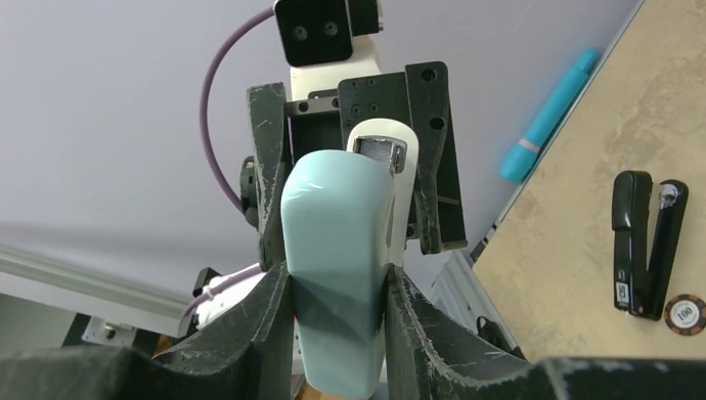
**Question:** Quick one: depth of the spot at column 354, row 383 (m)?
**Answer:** 0.143 m

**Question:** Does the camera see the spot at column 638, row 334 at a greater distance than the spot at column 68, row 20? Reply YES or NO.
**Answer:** NO

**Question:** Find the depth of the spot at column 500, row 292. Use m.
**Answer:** 0.696 m

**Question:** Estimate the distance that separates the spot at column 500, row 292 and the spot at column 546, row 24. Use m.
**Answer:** 0.418 m

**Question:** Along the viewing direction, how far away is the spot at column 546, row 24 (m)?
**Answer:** 0.691 m

